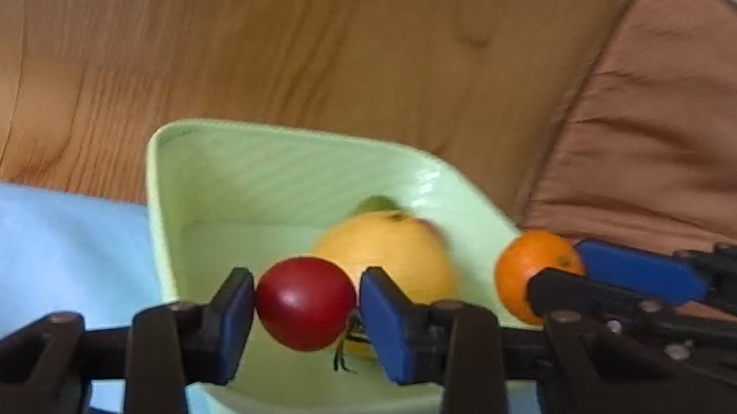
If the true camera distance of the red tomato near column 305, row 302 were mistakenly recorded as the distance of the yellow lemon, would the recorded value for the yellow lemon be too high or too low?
Too low.
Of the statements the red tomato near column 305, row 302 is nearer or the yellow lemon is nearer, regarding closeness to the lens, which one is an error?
The yellow lemon is nearer.
